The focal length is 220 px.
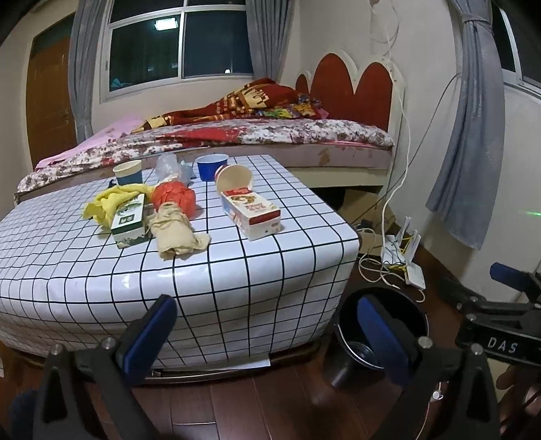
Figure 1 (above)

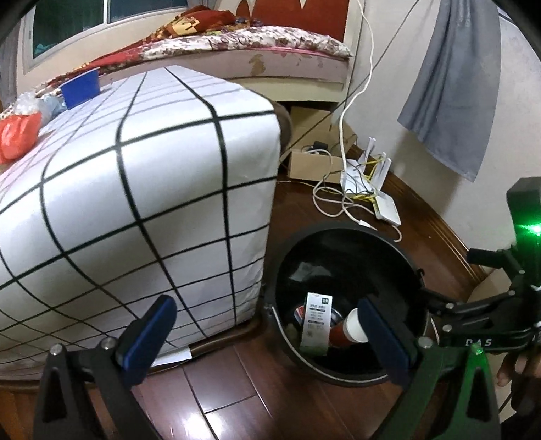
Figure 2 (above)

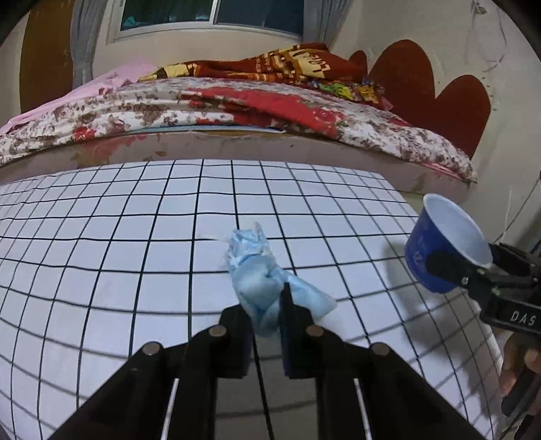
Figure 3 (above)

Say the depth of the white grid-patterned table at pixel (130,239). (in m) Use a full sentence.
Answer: From where the picture was taken, the white grid-patterned table at pixel (130,239) is about 0.182 metres away.
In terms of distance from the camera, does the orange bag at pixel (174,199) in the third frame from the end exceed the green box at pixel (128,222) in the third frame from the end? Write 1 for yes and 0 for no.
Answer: 1
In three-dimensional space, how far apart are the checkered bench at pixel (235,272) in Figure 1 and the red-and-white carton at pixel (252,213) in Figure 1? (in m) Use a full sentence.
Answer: The vector from the checkered bench at pixel (235,272) in Figure 1 to the red-and-white carton at pixel (252,213) in Figure 1 has a length of 0.081 metres.
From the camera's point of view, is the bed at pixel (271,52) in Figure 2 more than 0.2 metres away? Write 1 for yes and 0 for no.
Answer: 1
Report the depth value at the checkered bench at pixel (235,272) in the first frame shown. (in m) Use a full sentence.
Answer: In camera coordinates, the checkered bench at pixel (235,272) in the first frame shown has a depth of 0.255 metres.
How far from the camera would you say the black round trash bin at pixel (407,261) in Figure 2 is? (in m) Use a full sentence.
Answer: The depth at the black round trash bin at pixel (407,261) in Figure 2 is 0.285 metres.
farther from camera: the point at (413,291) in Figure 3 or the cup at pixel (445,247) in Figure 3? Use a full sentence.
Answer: Comparing the cup at pixel (445,247) in Figure 3 and the point at (413,291) in Figure 3, the more distant object is the point at (413,291) in Figure 3.
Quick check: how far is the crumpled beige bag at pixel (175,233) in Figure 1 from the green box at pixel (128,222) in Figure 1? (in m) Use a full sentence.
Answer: The crumpled beige bag at pixel (175,233) in Figure 1 and the green box at pixel (128,222) in Figure 1 are 0.087 metres apart.
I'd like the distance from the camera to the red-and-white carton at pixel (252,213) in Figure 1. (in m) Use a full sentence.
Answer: The depth of the red-and-white carton at pixel (252,213) in Figure 1 is 0.289 metres.
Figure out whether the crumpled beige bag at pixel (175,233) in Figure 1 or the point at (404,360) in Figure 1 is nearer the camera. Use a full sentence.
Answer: Measured from the camera, the closer of the point at (404,360) in Figure 1 and the crumpled beige bag at pixel (175,233) in Figure 1 is the point at (404,360) in Figure 1.
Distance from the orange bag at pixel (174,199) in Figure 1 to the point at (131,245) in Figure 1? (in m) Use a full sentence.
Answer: From the point at (131,245) in Figure 1 to the orange bag at pixel (174,199) in Figure 1 it is 0.103 metres.
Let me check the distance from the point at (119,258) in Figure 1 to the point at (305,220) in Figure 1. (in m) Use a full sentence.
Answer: The direct distance between the point at (119,258) in Figure 1 and the point at (305,220) in Figure 1 works out to 0.287 metres.
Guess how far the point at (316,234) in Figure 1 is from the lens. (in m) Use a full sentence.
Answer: The point at (316,234) in Figure 1 lies at roughly 0.304 metres from the camera.
